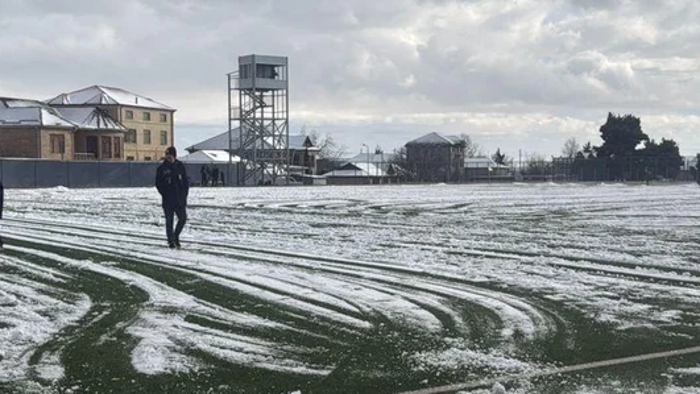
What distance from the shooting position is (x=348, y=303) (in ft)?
40.0

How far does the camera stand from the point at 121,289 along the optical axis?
524 inches

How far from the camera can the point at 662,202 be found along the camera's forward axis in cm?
4032

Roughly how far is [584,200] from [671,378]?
34.1 meters

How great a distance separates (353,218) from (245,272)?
14171 millimetres

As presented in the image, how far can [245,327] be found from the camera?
10.5m

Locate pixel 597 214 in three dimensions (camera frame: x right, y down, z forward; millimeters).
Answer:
(7467, 529, 31779)

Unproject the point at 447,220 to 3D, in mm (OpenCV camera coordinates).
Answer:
(2606, 645, 28192)

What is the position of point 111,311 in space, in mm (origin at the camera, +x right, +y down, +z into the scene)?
(-2601, 1256, 11515)

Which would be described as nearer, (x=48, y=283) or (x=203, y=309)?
(x=203, y=309)

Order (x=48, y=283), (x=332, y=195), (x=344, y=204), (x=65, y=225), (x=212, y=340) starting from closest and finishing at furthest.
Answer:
(x=212, y=340)
(x=48, y=283)
(x=65, y=225)
(x=344, y=204)
(x=332, y=195)

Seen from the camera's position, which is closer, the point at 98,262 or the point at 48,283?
the point at 48,283

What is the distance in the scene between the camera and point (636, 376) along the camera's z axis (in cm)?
839

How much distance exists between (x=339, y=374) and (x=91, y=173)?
64183 mm

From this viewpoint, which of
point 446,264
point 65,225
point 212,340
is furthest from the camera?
point 65,225

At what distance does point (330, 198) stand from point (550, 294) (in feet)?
101

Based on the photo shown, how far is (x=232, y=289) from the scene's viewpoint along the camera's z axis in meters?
13.3

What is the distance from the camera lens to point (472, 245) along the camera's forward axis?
1997 centimetres

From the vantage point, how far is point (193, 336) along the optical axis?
9.98m

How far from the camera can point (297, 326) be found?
34.8 ft

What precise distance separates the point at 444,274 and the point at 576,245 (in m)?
5.93

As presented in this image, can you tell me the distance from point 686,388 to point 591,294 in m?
5.19

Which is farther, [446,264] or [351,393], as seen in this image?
[446,264]
